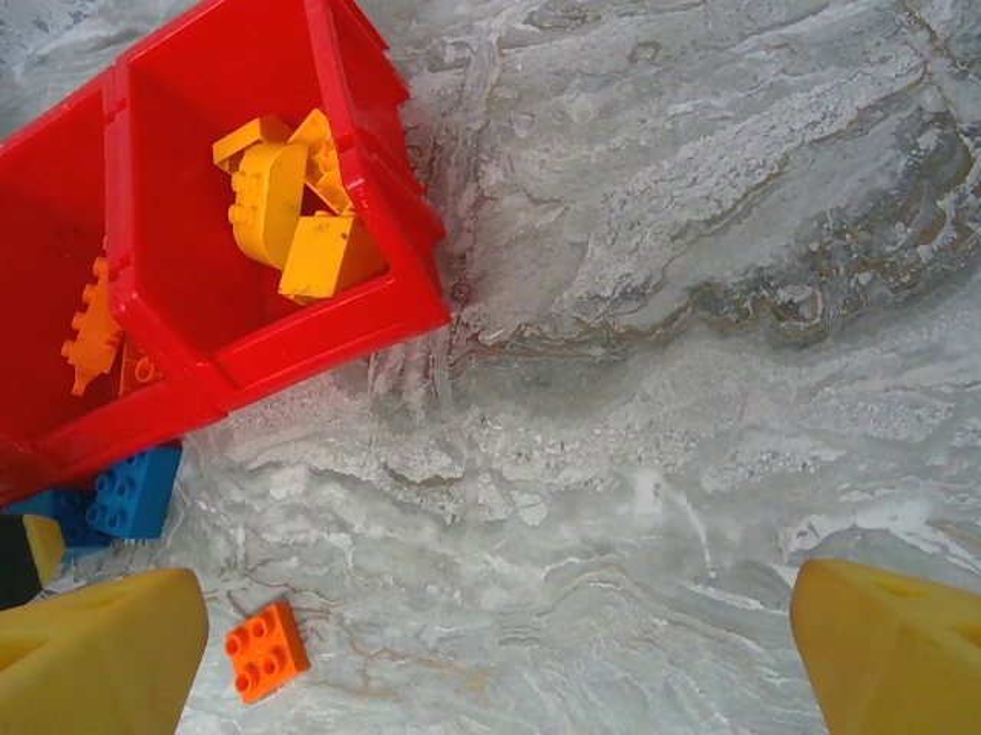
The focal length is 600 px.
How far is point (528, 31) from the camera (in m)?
0.297
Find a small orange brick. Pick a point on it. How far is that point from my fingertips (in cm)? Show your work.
Where the fingertips would meet: pixel (499, 594), depth ≈ 9.3 cm
Small orange brick: pixel (264, 651), depth ≈ 26.0 cm
Ahead = object depth - fingertip depth = 26.0 - 9.3 = 16.7 cm
Right of the fingertips ≈ -10.1 cm
Down from the fingertips ≈ 8.9 cm
Total distance = sqrt(ahead^2 + right^2 + down^2) = sqrt(16.7^2 + (-10.1)^2 + 8.9^2) = 21.5 cm
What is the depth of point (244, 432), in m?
0.308
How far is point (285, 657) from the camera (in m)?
0.257
